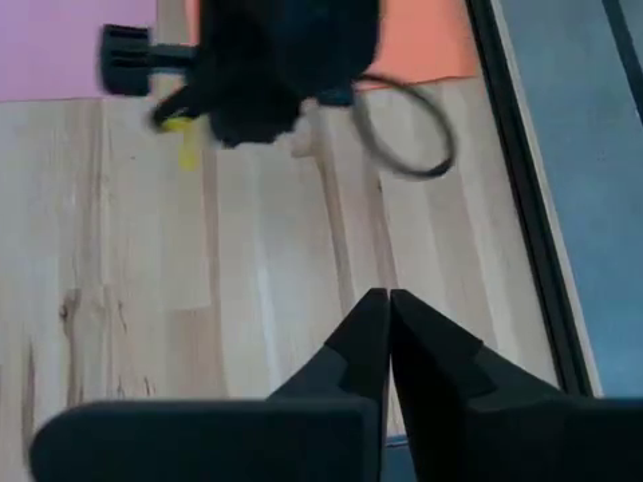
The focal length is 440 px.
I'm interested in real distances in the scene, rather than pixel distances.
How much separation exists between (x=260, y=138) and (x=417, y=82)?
10.50 inches

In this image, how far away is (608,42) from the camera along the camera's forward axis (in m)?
1.581

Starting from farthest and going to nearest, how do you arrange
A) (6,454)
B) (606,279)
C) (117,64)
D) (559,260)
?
(606,279)
(559,260)
(6,454)
(117,64)

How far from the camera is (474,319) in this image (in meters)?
0.414

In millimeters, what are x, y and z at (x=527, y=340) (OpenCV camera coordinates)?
(202, 98, 412)

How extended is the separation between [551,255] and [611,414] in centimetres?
44.0

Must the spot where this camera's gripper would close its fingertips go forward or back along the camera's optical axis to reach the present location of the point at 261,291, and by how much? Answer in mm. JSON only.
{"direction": "forward", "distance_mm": 301}

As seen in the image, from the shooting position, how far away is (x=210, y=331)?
0.398 metres

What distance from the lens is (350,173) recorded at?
1.455ft

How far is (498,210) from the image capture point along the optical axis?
443mm

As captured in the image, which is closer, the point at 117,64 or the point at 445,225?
the point at 117,64

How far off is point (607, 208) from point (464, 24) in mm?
1234

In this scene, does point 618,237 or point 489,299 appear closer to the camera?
point 489,299

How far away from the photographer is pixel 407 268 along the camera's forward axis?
42.3 centimetres

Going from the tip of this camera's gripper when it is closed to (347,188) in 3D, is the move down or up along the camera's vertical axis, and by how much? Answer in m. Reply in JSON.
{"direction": "up", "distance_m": 0.072}

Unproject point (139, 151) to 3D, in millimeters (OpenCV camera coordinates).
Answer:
(-176, -87, 435)

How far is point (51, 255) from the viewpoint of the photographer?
40.6 cm

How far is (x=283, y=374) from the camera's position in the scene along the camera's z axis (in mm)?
392

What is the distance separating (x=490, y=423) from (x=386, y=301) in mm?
46

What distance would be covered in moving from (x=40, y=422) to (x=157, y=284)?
142 millimetres

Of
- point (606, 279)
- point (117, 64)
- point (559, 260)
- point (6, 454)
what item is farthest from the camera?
point (606, 279)

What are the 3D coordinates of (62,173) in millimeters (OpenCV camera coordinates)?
(-244, -64, 425)

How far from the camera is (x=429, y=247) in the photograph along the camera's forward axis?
0.429 meters

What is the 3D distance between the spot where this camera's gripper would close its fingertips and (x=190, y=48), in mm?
282

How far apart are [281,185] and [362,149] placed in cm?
9.2

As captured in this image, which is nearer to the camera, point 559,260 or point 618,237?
point 559,260

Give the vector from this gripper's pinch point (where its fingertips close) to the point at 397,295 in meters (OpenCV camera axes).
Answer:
(0.000, -0.006, -0.008)
